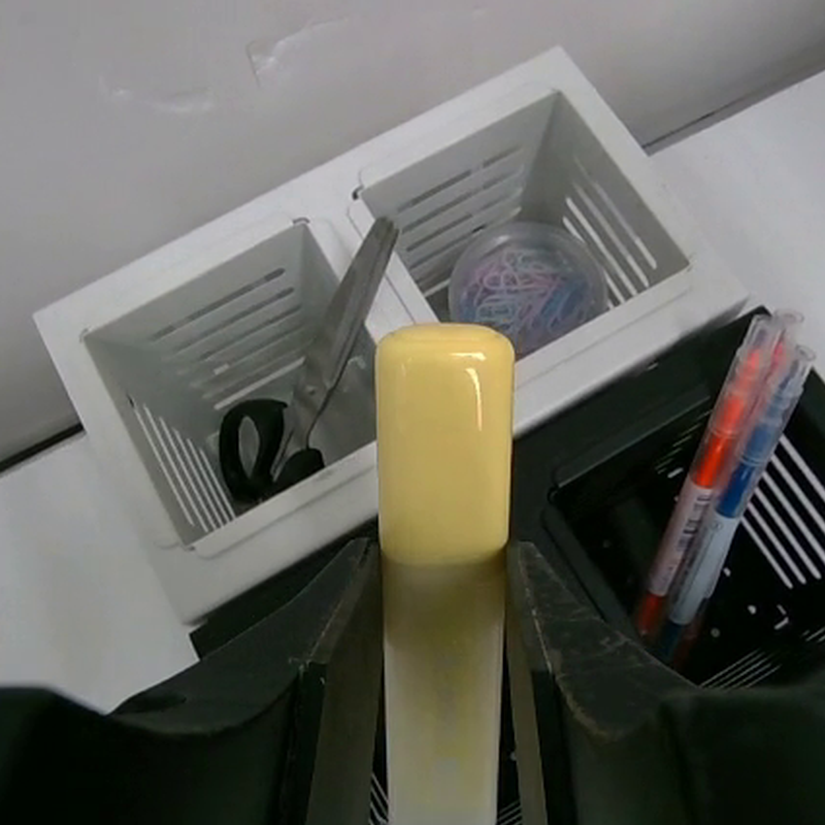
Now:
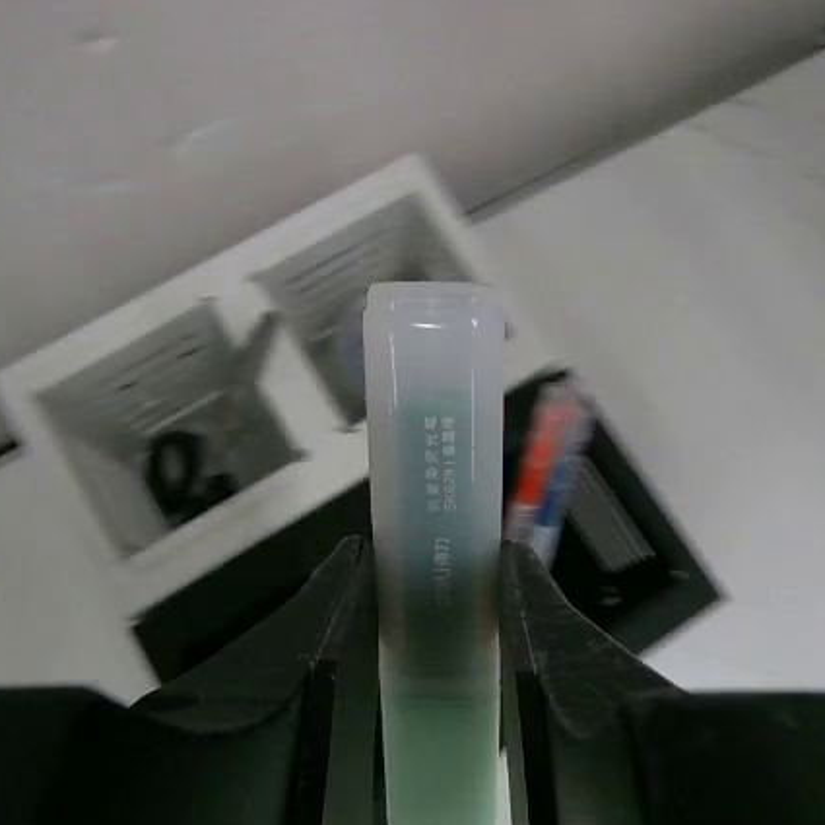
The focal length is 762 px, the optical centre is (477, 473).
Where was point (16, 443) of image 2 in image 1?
[81, 422]
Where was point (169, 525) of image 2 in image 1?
[242, 508]
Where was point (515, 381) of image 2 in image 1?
[692, 325]
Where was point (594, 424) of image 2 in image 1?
[808, 374]
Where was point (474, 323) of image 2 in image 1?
moved
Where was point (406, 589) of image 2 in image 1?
moved
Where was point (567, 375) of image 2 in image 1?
[772, 312]
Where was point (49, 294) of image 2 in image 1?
[115, 244]
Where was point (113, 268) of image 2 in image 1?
[188, 216]
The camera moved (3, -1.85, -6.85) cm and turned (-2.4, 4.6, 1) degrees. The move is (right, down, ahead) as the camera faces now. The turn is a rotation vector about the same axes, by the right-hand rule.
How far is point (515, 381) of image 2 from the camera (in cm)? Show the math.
Match in image 1: (692, 325)
Lens distortion: small
Without the rotation = (692, 325) rotated by (2.4, -4.6, -1) degrees = (626, 292)
Shift in x = 626 - 515 = 111 px
Pixels from centre = 626 - 477 = 149 px
Depth = (focal length × move right - pixels from centre × move ahead) / shift = (762 × 3 - 149 × (-6.85)) / 111 = (2286 - (-1020.65)) / 111 = 3306.65 / 111 = 29.8 cm
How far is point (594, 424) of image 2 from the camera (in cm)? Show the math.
Match in image 1: (808, 374)
Lens distortion: small
Without the rotation = (808, 374) rotated by (2.4, -4.6, -1) degrees = (737, 340)
Shift in x = 737 - 594 = 143 px
Pixels from centre = 737 - 477 = 260 px
Depth = (focal length × move right - pixels from centre × move ahead) / shift = (762 × 3 - 260 × (-6.85)) / 143 = (2286 - (-1781)) / 143 = 4067 / 143 = 28.4 cm
